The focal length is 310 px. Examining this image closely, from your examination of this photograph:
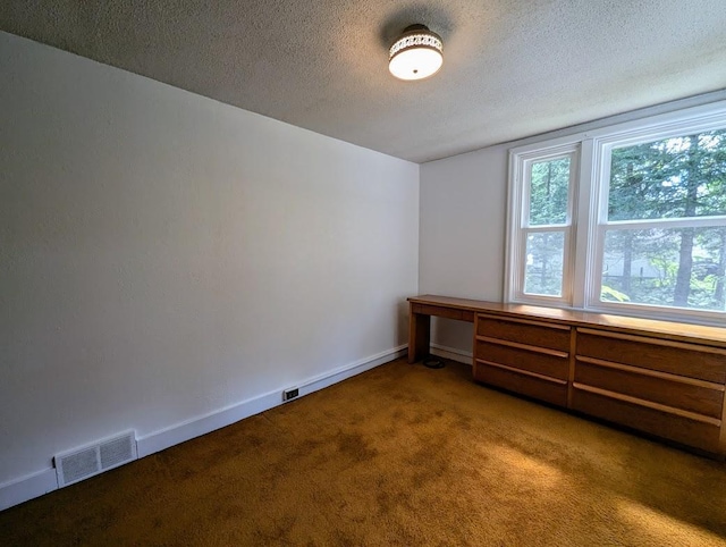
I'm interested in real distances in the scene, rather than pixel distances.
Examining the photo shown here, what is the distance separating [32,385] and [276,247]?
155 cm

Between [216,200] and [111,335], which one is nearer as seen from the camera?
[111,335]

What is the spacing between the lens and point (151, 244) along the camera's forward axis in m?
1.88

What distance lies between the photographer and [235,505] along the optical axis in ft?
4.98

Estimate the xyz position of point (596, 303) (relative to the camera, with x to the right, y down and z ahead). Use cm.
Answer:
(198, 26, 259)

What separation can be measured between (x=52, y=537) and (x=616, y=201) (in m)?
4.05

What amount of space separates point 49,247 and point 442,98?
2.45 m

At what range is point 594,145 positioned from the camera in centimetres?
253

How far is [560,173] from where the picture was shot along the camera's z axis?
280cm

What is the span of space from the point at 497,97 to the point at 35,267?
9.40 ft

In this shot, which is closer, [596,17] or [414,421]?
[596,17]

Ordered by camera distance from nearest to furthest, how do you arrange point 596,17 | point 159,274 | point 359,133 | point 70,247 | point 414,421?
point 596,17 → point 70,247 → point 159,274 → point 414,421 → point 359,133

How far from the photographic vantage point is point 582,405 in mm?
2252

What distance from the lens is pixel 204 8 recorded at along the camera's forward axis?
4.27 feet

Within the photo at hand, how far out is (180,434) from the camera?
80.0 inches

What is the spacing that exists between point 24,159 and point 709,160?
4143mm

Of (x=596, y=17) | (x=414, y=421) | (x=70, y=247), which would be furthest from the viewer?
(x=414, y=421)

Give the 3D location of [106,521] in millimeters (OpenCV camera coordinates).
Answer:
(-1204, 1161, 1430)

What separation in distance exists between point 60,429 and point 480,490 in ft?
7.41

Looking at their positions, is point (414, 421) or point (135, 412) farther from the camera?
point (414, 421)

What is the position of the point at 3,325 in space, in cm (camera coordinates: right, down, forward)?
(-173, 25, 147)

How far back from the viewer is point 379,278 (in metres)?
3.34

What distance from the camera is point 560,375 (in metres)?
2.34
